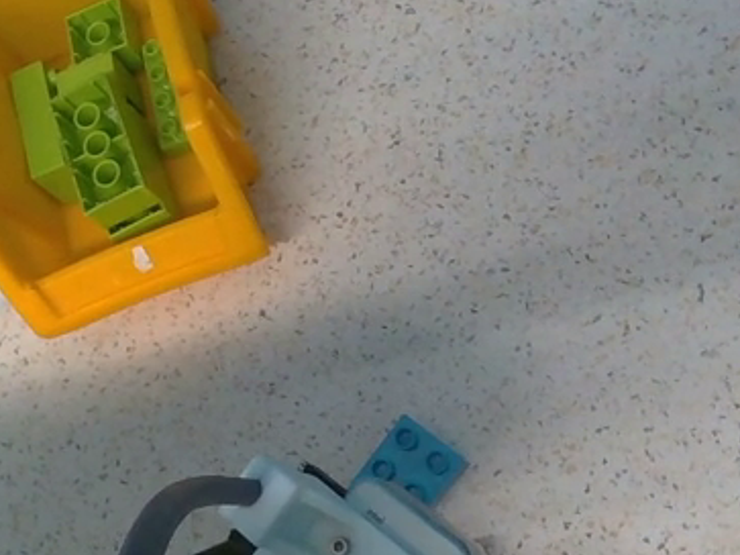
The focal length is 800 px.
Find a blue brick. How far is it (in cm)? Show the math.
Position in the image: (412, 460)
Endpoints: (379, 448), (440, 496)
Span in pixels = sqrt((440 - 379)^2 + (496 - 448)^2) = 78 px
Physical span: about 3.3 cm
Depth = focal length * physical span / span in pixels = 800 * 3.3 / 78 = 33.8 cm
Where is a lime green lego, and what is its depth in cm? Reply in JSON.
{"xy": [104, 27], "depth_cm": 40.8}
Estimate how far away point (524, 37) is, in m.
0.37
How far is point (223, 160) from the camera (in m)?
0.33
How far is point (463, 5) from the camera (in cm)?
38.0
